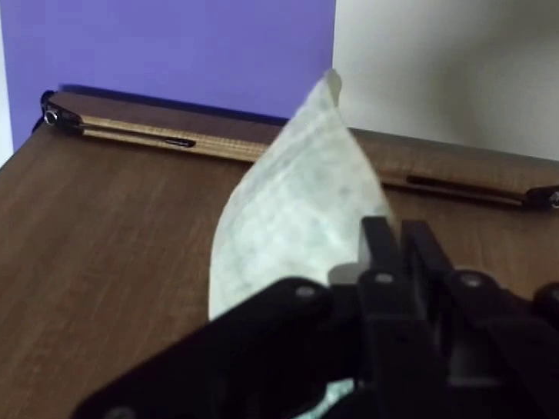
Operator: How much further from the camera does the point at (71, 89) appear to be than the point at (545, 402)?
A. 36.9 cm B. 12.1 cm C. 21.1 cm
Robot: A. 36.9 cm
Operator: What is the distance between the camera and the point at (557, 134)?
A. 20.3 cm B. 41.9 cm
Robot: B. 41.9 cm
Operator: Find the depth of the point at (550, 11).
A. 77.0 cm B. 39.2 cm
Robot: B. 39.2 cm
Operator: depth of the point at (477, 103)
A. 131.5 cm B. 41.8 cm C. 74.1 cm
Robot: B. 41.8 cm
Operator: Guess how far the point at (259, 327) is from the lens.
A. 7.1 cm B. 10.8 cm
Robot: B. 10.8 cm
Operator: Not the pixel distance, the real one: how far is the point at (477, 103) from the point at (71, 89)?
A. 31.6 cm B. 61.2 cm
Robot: A. 31.6 cm
